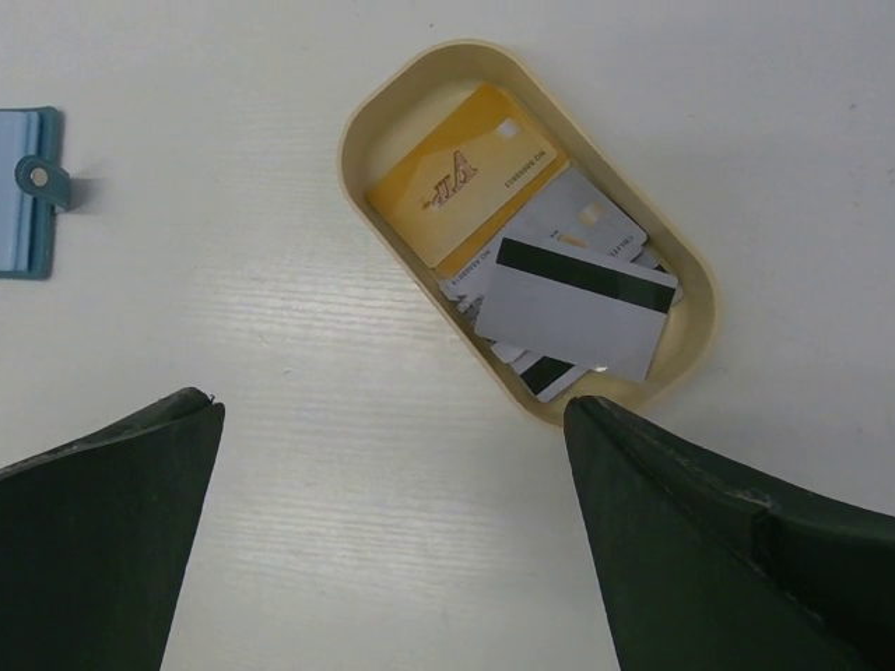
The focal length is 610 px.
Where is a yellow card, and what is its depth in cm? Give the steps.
Position in the image: (446, 196)
Opposite edges: (426, 138), (507, 219)
Size in the image = sqrt((507 - 426)^2 + (219 - 138)^2) = 115 px
True size ≈ 5.9 cm
Depth = focal length * true size / size in the image = 610 * 5.9 / 115 = 31.3 cm
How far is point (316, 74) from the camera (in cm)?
33.3
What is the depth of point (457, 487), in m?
0.312
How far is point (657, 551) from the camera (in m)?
0.098
